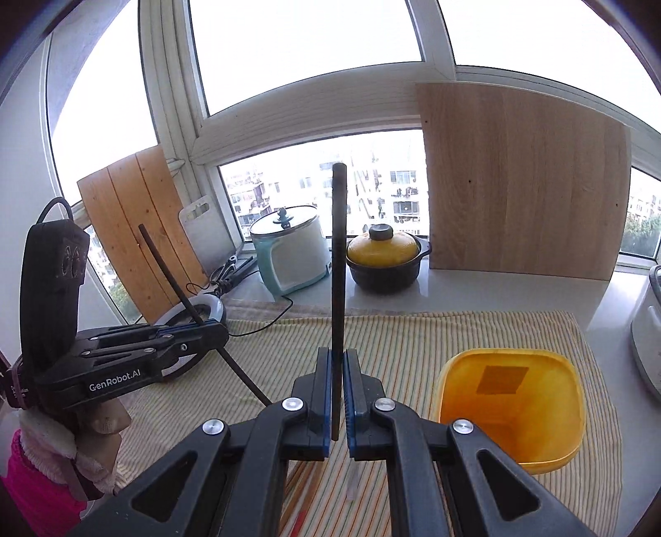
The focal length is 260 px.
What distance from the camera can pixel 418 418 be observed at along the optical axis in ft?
0.220

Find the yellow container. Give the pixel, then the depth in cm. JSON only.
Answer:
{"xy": [512, 414], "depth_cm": 21.0}

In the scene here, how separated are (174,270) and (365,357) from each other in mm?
546

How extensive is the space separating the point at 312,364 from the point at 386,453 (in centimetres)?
34.8

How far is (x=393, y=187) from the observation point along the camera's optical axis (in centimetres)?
60.2

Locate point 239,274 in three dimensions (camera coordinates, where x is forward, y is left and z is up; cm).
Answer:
(66.4, 24.8, -1.5)

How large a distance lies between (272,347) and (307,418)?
0.392 metres

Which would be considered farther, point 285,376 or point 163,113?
point 163,113

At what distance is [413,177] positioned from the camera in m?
0.571

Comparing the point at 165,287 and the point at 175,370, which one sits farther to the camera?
the point at 165,287

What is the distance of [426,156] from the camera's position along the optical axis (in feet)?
1.466

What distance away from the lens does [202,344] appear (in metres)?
0.155

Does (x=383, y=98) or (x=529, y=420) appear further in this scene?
(x=383, y=98)

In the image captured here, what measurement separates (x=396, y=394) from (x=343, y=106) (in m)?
0.552

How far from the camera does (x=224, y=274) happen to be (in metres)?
0.709

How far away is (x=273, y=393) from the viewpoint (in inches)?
13.99

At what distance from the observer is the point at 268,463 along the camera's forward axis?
49mm

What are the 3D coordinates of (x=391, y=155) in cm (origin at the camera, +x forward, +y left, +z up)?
(56.0, -14.4, 27.5)
